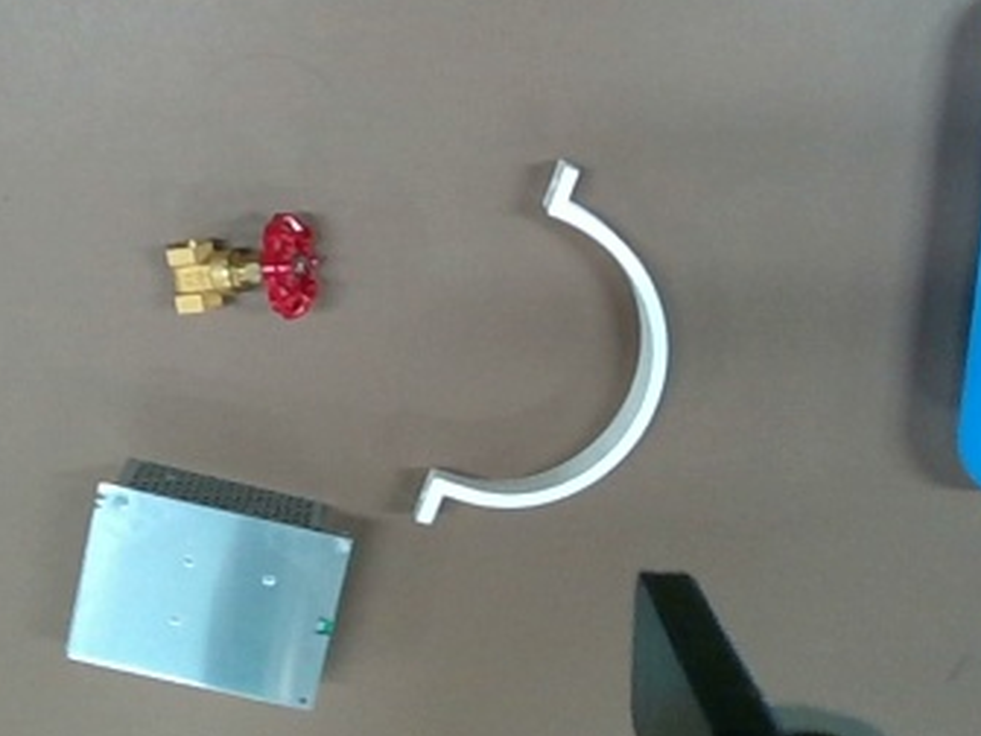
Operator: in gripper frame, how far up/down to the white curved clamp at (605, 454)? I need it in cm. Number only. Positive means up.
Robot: -9.9
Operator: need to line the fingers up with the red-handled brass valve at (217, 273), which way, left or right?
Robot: left
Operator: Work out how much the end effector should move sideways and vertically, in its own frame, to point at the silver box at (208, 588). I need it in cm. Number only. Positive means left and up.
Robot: (7.2, -16.6)
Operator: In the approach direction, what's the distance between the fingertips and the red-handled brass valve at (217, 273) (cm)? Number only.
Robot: 39.7
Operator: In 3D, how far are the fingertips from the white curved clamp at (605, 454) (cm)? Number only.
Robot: 43.3
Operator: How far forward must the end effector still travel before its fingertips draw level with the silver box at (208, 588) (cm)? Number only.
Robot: 39.2
